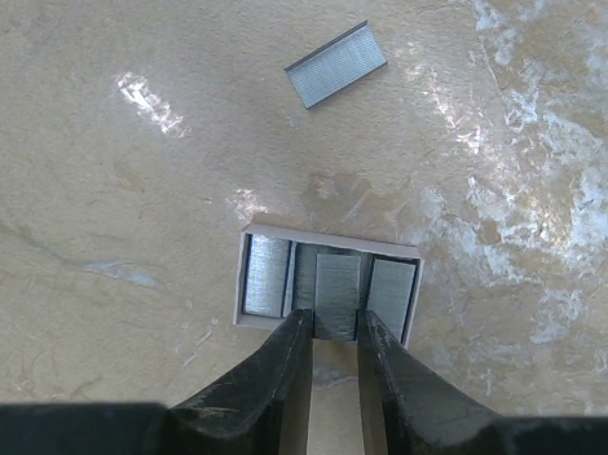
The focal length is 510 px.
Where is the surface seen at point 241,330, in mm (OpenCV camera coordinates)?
(-21, 34, 170)

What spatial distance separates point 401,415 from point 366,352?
0.040 metres

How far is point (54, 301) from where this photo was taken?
174 mm

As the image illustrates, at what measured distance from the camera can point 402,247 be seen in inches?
6.15

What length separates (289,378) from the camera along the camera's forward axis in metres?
0.091

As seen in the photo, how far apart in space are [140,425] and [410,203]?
0.430ft

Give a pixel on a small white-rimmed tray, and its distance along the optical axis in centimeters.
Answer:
(329, 241), 15.3 centimeters

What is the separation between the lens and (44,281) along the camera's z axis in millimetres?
172

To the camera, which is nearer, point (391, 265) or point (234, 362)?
point (391, 265)

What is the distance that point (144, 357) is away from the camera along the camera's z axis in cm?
17.5

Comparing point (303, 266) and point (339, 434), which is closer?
point (303, 266)

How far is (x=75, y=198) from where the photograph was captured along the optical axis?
0.541 feet

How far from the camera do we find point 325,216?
0.521 feet

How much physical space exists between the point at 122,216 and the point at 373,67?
90 mm

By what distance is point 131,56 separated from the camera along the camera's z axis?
6.05 inches

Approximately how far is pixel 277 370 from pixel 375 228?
0.074 meters

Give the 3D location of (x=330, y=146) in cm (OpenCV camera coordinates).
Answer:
(0.8, -2.4, 15.4)
